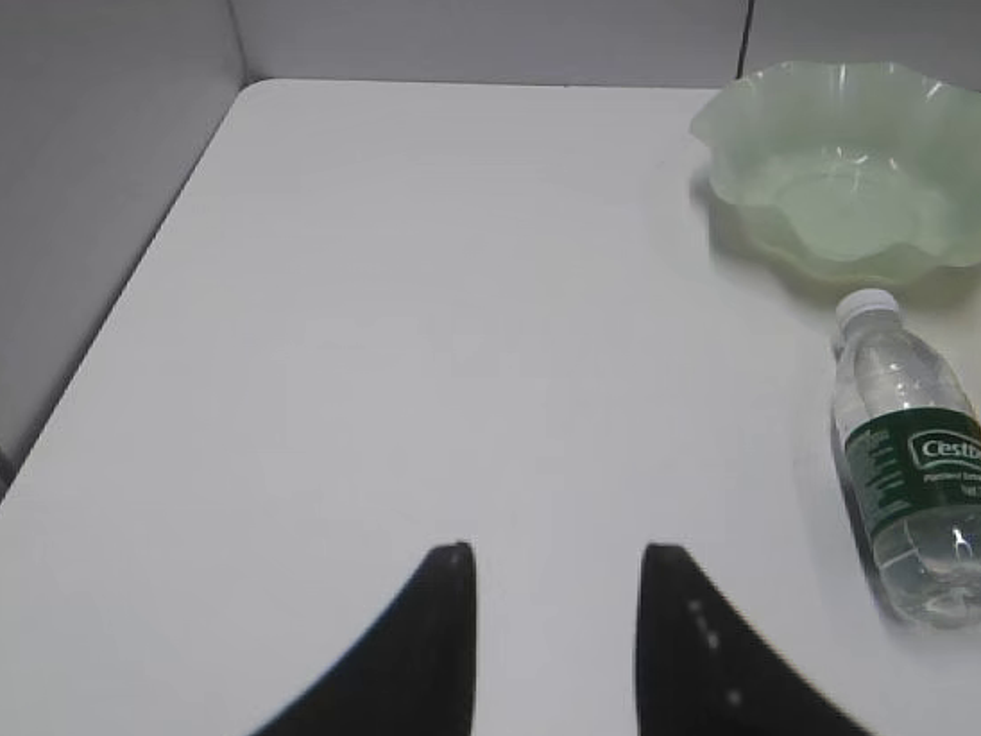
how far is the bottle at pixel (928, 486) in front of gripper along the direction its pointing ~22.3 centimetres
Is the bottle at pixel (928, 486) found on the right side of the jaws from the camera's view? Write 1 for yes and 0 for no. 1
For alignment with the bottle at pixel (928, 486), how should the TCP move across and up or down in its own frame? 15.6 centimetres right and 9.7 centimetres down
